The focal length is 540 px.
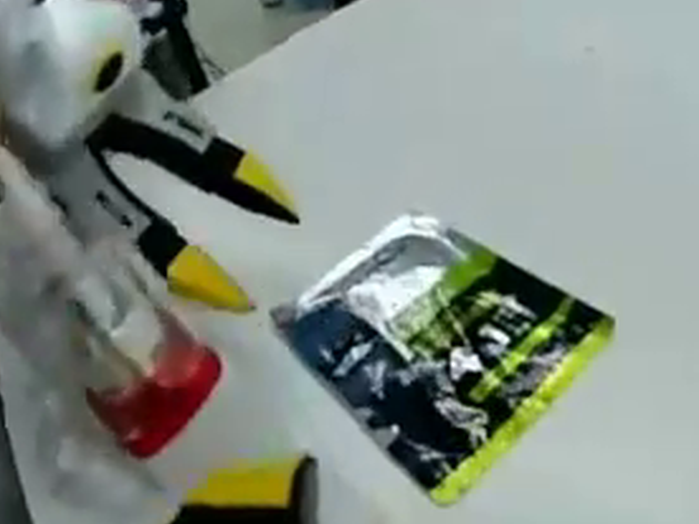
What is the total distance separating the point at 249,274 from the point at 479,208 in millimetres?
162

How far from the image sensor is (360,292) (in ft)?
1.008

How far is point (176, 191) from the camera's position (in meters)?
0.503

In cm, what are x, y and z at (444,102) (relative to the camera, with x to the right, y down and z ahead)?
(7.8, -13.7, 43.8)

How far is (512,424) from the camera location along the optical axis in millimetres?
215

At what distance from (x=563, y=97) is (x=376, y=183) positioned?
0.538 ft

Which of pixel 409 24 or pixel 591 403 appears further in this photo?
pixel 409 24

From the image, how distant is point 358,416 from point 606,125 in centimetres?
26.3

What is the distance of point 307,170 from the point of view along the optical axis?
434 millimetres

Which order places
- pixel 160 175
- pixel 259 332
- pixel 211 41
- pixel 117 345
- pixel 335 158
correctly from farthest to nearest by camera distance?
pixel 211 41 → pixel 160 175 → pixel 335 158 → pixel 259 332 → pixel 117 345

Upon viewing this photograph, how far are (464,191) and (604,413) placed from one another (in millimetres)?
184

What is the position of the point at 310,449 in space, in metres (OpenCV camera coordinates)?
(-0.023, 0.089, 0.248)

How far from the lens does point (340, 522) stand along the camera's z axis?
21.5cm

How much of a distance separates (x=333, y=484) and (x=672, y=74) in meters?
0.392

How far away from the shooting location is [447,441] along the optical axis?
22.2 centimetres

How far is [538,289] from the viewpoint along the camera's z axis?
257mm

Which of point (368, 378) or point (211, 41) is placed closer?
point (368, 378)

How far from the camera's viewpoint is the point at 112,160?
648mm

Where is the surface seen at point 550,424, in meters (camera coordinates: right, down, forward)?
(0.082, 0.071, 0.208)

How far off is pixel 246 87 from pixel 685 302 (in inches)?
22.56

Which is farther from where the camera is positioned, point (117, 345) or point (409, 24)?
point (409, 24)

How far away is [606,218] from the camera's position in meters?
0.276

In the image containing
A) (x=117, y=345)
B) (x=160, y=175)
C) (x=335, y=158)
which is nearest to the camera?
(x=117, y=345)
